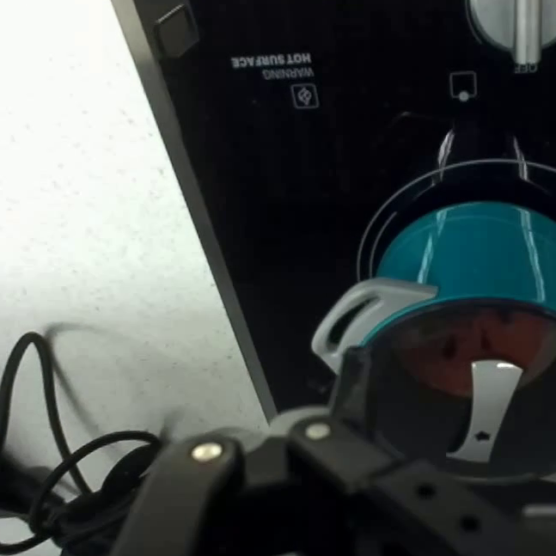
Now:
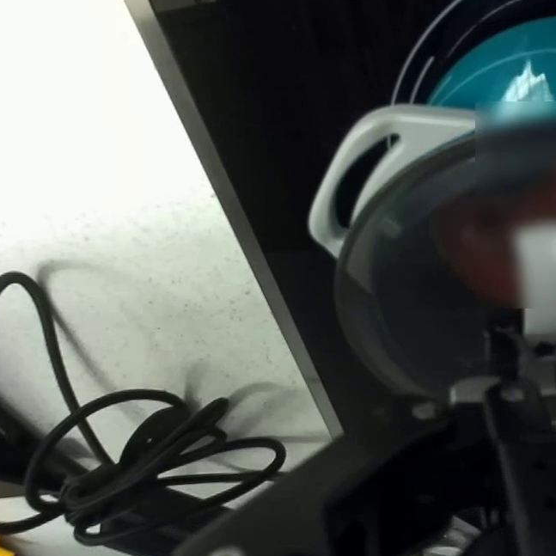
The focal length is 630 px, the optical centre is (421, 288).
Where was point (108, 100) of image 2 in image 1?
[138, 213]
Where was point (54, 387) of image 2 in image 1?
[41, 425]
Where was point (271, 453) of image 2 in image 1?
hidden
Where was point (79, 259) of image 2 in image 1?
[86, 324]
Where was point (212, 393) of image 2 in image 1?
[185, 433]
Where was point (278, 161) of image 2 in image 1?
[270, 268]
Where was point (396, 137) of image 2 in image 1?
[377, 297]
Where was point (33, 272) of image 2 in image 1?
[43, 331]
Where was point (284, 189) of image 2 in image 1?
[272, 287]
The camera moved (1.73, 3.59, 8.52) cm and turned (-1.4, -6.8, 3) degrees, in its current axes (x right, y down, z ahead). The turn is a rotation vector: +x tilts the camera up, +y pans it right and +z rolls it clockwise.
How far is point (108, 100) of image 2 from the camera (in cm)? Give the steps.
In image 1: (138, 213)
Lens distortion: small
Without the rotation = (138, 213) rotated by (1.4, 6.8, -3) degrees = (219, 213)
Disparity in y = 213 - 100 = 113 px
Pixels from centre = 213 - 288 = -75 px
Depth = (focal length · move down - pixels from centre · move ahead) / disparity = (630 · 3.59 - (-75) · 8.52) / 113 = (2261.7 - (-639)) / 113 = 2900.7 / 113 = 25.7 cm
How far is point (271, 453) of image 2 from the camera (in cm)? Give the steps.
In image 1: hidden, so can't triangulate
Depth by eye ≈ 40.3 cm
